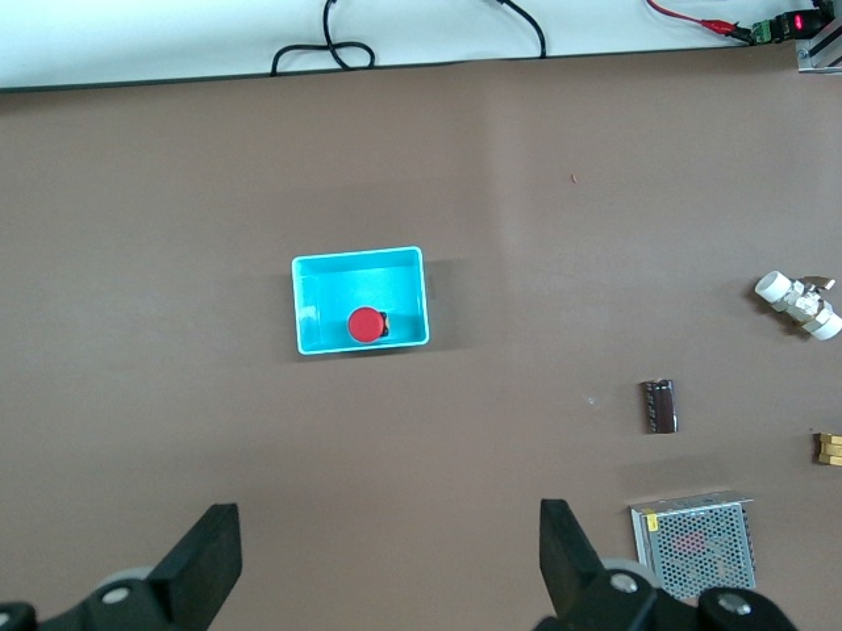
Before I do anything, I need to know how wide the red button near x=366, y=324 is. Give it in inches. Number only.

1.7

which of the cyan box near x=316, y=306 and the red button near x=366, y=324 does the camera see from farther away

cyan box

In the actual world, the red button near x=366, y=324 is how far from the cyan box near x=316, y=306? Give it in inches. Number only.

4.4

